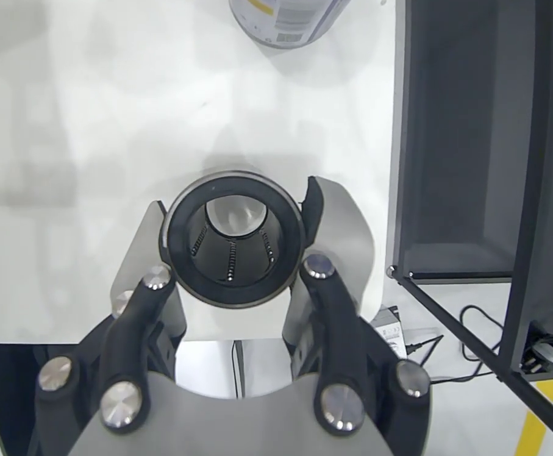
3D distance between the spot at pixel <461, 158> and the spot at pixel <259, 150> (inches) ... 29.0
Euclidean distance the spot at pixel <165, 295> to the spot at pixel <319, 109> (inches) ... 5.4
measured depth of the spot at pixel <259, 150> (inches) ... 6.9
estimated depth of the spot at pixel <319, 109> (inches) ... 6.7
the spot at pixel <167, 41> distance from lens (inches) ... 5.9
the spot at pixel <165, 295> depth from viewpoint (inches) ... 3.3
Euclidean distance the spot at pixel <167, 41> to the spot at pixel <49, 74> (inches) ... 2.9
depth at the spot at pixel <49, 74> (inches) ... 5.8
